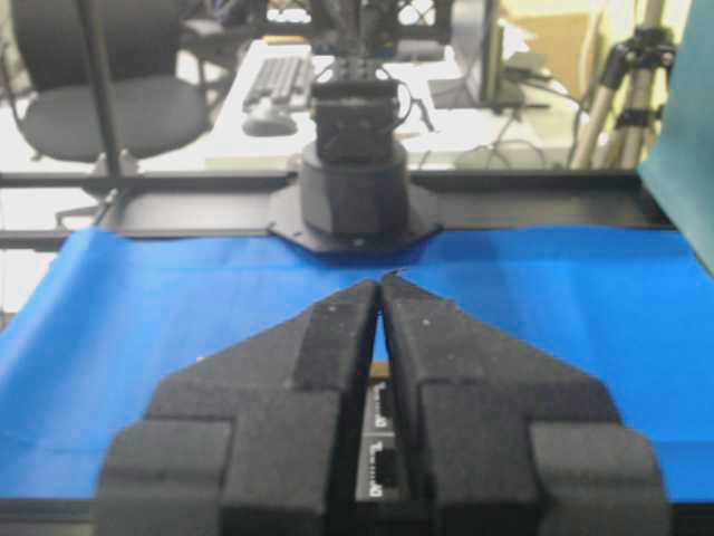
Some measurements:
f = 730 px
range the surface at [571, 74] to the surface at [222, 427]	183.4 cm
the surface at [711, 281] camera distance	73.0 cm
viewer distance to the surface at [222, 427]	8.1 cm
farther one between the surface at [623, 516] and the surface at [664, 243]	the surface at [664, 243]
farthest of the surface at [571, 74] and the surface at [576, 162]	the surface at [571, 74]
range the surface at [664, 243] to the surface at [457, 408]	76.4 cm
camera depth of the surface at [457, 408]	8.9 cm
